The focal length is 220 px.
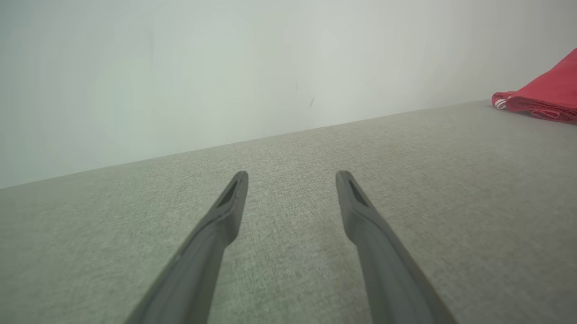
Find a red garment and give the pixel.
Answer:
(543,97)

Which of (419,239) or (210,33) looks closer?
(419,239)

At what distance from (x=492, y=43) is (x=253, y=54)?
2.121 feet

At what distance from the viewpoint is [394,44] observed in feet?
1.509

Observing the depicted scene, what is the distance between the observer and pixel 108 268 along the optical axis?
0.111 meters

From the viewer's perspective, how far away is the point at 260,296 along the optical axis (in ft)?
0.314

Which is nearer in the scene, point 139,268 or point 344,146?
point 139,268

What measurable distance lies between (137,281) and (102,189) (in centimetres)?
12.0

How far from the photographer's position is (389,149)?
0.654 ft

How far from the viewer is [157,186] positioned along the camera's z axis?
0.574 ft

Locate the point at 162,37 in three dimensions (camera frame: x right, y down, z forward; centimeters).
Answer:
(-19.3, -20.8, 32.7)

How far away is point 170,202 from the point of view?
0.154 meters

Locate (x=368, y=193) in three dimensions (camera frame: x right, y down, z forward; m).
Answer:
(0.055, 0.014, 0.149)

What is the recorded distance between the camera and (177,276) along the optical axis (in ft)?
0.196

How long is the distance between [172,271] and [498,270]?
14.0 centimetres

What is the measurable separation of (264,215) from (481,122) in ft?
0.908

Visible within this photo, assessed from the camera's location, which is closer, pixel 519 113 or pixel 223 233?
pixel 223 233

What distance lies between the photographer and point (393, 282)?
6.2 cm

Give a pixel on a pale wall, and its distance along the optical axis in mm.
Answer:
[225, 67], 376 mm
